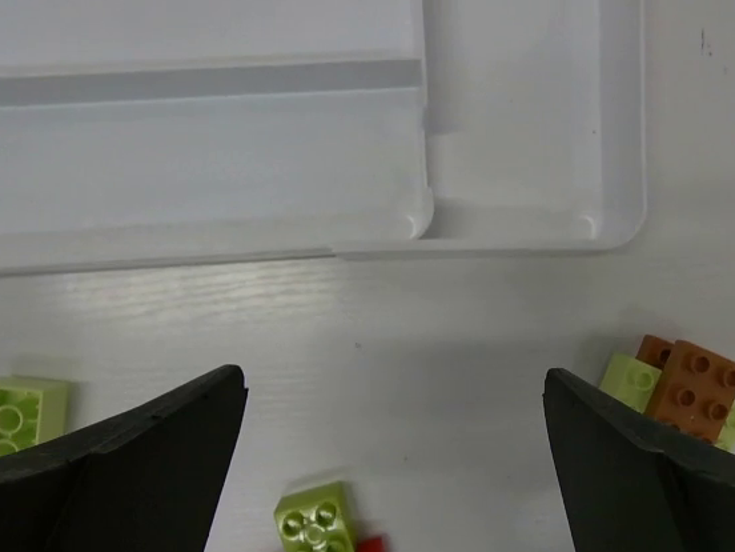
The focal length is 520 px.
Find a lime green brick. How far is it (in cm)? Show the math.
Location: (313, 516)
Opposite edges: (281, 537), (350, 518)
Apparent span = sqrt((350 - 281)^2 + (537 - 518)^2) = 72 px
True span ≈ 3.3 cm
Distance from the camera = focal length * true span / apparent span = 520 * 3.3 / 72 = 23.8 cm
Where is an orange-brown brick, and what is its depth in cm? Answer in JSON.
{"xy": [698, 388], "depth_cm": 23.1}
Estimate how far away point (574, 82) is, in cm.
25.8
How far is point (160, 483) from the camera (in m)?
0.10
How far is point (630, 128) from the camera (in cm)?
24.7
